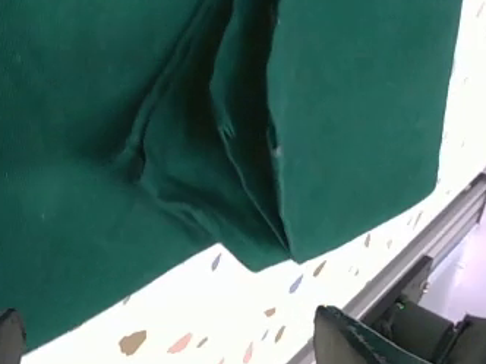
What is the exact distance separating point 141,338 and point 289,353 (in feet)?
0.666

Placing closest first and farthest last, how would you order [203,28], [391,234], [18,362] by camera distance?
1. [18,362]
2. [203,28]
3. [391,234]

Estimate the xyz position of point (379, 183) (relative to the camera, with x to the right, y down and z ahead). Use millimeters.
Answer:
(72, 1, 311)

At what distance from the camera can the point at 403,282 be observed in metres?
0.622

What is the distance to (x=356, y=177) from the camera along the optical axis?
290 millimetres

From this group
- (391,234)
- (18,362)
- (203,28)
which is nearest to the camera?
(18,362)

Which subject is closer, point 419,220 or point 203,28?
point 203,28

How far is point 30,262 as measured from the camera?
0.176 meters

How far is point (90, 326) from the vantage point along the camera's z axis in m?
0.240

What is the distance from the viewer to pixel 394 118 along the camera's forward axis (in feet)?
0.997

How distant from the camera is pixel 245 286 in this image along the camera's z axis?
0.346 meters

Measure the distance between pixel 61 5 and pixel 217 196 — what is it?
0.082 m

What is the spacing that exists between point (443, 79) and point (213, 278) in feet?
0.567

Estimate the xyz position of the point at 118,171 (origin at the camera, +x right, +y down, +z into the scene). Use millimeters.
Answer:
(-40, -3, 182)

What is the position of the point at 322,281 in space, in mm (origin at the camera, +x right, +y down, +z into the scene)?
(62, 79, 450)

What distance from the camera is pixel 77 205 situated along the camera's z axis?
17.8 centimetres

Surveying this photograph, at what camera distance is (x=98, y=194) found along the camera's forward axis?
0.182 m

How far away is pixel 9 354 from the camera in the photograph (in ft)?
0.432

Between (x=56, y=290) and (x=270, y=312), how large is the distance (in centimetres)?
22.5

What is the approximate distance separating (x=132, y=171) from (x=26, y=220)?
1.42 inches

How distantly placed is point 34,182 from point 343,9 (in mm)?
144

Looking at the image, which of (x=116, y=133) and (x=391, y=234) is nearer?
(x=116, y=133)

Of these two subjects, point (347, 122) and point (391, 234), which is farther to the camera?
point (391, 234)
